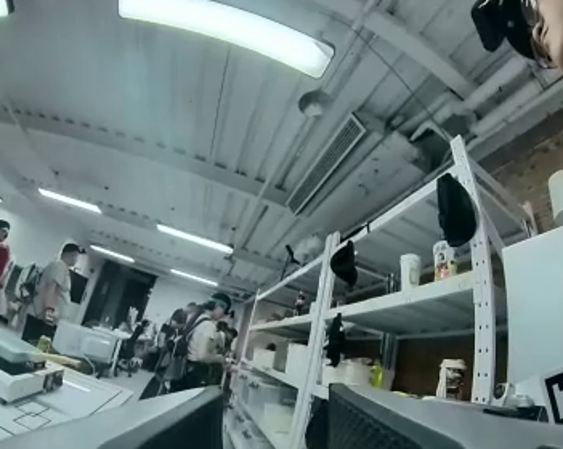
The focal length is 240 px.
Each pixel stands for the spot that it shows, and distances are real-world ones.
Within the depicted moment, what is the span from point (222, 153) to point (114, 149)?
46.69 inches

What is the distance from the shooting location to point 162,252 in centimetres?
529.3

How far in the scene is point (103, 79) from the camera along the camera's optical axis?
177.3 cm

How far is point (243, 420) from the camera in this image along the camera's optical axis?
71.44 inches

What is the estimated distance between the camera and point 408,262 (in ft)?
3.117

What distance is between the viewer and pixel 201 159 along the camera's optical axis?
8.491 ft

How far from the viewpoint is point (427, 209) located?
3.307 feet

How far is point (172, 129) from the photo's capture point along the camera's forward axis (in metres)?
2.251

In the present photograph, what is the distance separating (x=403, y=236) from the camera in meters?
1.235

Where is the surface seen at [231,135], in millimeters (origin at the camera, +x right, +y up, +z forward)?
(-457, 841, 2232)

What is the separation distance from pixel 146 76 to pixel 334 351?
94.82 inches

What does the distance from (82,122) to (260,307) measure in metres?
3.308

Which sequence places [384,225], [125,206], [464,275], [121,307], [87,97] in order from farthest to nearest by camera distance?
1. [121,307]
2. [125,206]
3. [87,97]
4. [384,225]
5. [464,275]

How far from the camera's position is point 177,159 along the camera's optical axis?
249.7 cm

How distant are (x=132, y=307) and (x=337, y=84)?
563.8 centimetres

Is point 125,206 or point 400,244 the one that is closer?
point 400,244

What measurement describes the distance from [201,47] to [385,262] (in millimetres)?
1957

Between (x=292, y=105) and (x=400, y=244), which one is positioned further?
(x=292, y=105)

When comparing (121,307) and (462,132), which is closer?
(462,132)

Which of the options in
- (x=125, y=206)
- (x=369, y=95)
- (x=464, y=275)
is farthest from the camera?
(x=125, y=206)

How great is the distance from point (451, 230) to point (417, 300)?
0.283 metres

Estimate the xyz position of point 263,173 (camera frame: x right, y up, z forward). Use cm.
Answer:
(-18.7, 54.6, 262.0)

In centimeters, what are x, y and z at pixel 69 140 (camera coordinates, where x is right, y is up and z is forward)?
(-237.6, 105.5, 222.6)
